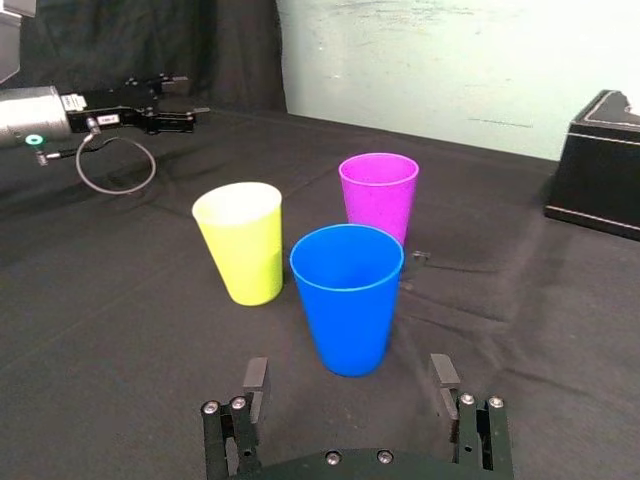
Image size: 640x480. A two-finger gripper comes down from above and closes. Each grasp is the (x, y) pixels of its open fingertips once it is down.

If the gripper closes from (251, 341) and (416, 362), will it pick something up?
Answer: No

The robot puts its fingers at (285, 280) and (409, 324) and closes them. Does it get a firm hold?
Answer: Yes

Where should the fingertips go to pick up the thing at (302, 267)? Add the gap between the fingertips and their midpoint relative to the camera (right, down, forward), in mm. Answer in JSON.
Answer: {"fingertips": [[277, 295], [419, 290]], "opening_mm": 86, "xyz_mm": [15, 28, 238]}

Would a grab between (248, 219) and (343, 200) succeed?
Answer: No

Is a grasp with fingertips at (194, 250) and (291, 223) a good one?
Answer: Yes

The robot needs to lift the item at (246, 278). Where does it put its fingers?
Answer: [[188, 247], [299, 225]]

